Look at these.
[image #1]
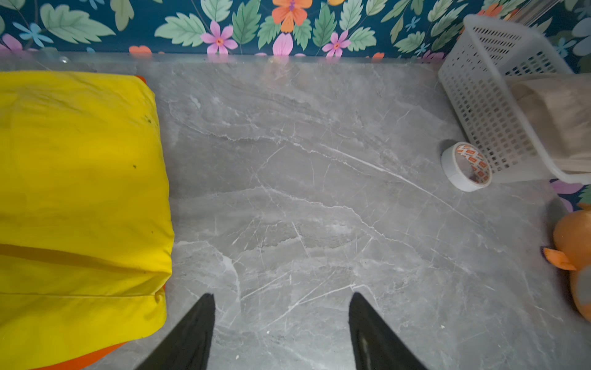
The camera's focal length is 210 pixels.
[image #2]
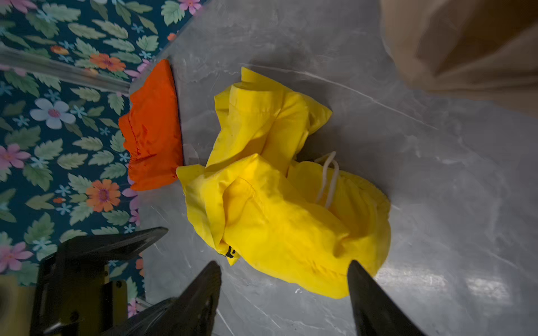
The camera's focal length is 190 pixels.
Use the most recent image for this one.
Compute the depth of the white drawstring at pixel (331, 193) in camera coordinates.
7.5 inches.
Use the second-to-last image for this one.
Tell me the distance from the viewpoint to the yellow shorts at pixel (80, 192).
7.8 inches.
